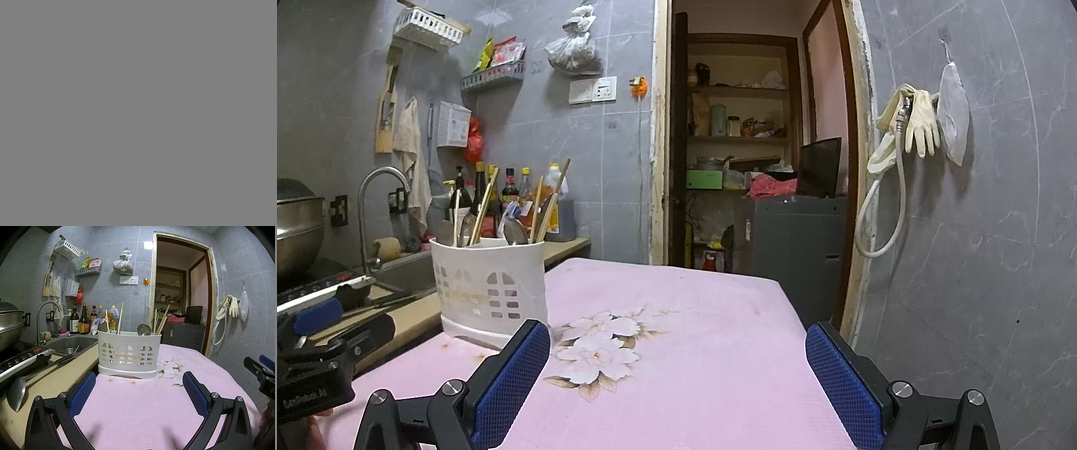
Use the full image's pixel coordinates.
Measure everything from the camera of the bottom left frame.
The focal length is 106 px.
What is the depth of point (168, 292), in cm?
209.4
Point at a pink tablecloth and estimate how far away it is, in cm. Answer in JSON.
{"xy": [146, 407], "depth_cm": 18.8}
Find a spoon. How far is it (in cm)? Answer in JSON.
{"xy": [144, 329], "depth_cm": 31.7}
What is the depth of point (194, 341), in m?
1.358
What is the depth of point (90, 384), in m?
0.095
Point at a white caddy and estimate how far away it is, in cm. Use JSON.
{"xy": [129, 353], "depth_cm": 28.1}
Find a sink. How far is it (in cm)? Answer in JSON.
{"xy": [75, 343], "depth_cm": 74.1}
